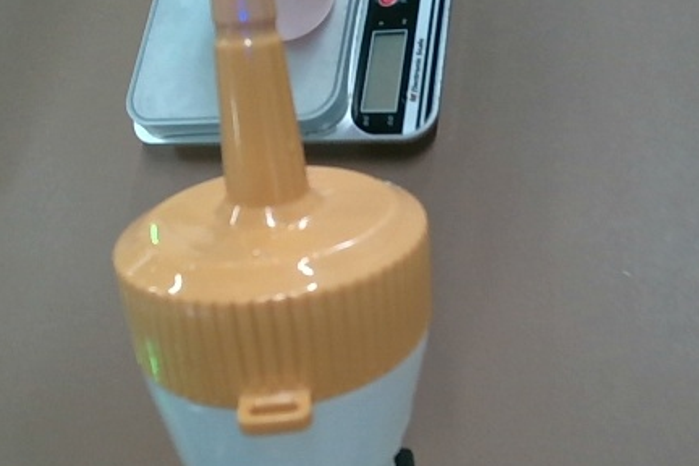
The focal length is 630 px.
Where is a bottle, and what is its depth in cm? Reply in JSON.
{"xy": [275, 282], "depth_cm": 8.6}
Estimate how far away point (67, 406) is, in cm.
38.9
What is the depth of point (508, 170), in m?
0.35
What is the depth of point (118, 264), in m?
0.09
